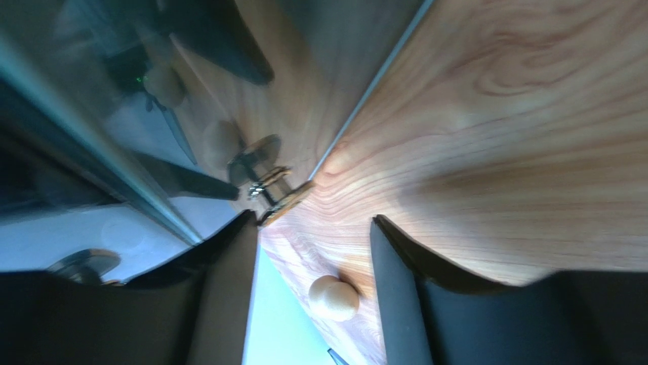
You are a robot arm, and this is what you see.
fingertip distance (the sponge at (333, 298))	0.16 m.
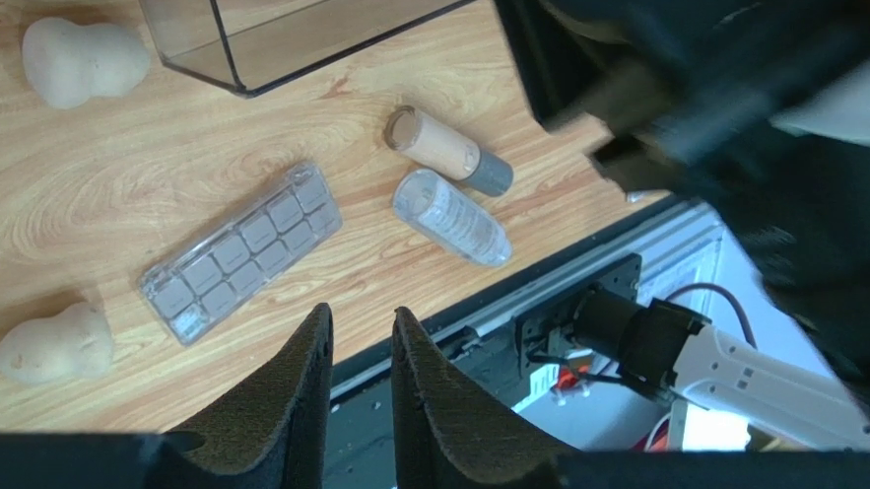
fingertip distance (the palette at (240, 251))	0.25 m.
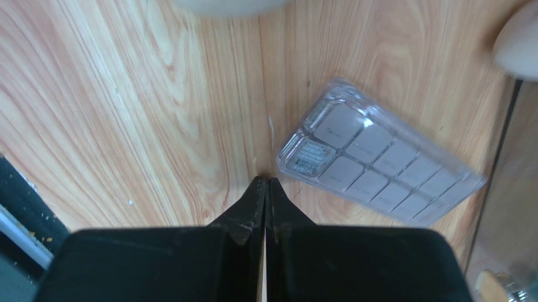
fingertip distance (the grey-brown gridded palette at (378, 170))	0.06 m.
